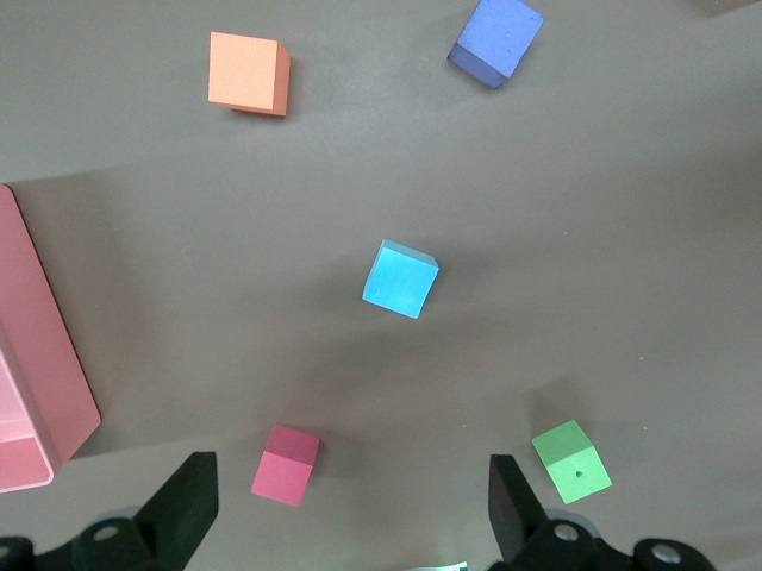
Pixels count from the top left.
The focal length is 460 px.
As seen in the picture, which way should the gripper move horizontally to make room between itself and the block at (501, 29)? Answer in JSON.
Answer:
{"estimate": "left"}
Give the sideways direction in the photo in which the small sky-blue foam cube at (403, 273) must be moved to align with the gripper. Answer in JSON.
Answer:
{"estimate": "left"}
To head to the small sky-blue foam cube at (403, 273), should the block at (501, 29) move down or up in the image? Answer in JSON.
Answer:
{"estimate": "down"}
